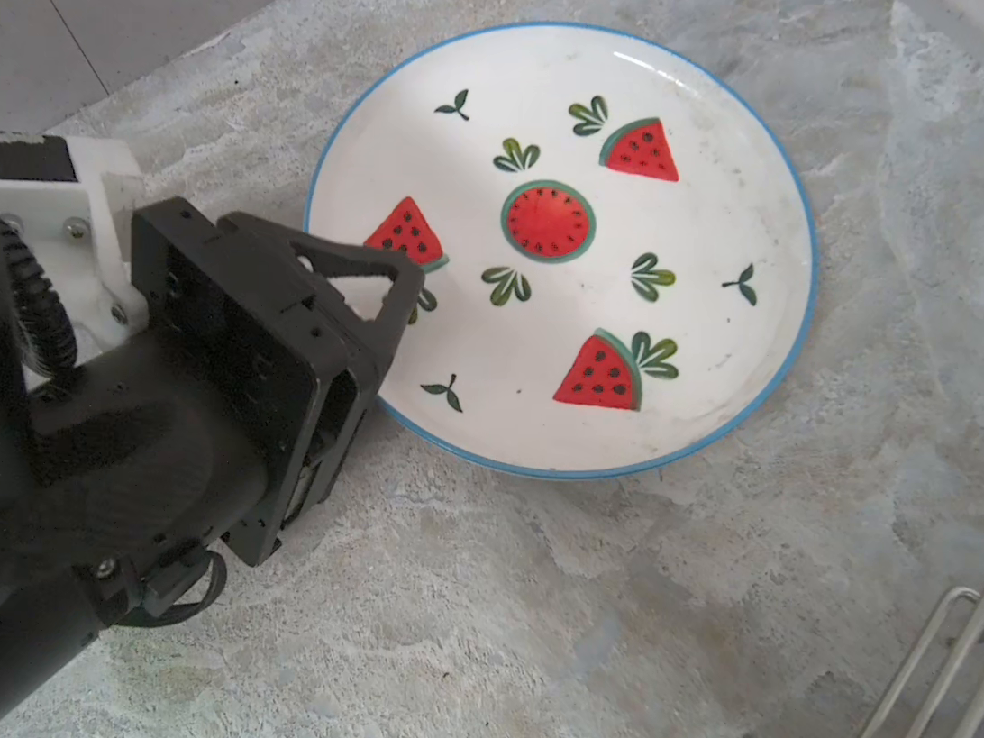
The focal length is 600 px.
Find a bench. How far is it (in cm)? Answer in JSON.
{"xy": [439, 657], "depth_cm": 22.0}
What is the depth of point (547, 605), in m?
0.225
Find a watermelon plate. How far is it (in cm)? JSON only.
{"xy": [560, 253], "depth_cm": 26.2}
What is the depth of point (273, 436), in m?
0.161
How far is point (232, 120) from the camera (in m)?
0.303
